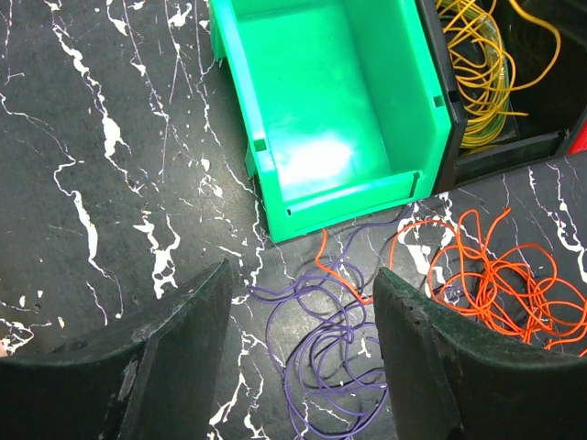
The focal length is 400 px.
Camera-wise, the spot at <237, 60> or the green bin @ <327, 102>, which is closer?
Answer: spot at <237, 60>
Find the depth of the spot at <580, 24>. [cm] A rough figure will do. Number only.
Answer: 22
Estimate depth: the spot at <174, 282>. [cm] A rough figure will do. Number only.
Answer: 29
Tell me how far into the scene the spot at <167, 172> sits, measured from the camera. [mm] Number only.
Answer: 289
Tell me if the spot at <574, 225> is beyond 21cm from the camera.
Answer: Yes.
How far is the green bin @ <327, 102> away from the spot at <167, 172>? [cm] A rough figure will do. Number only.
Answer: 13
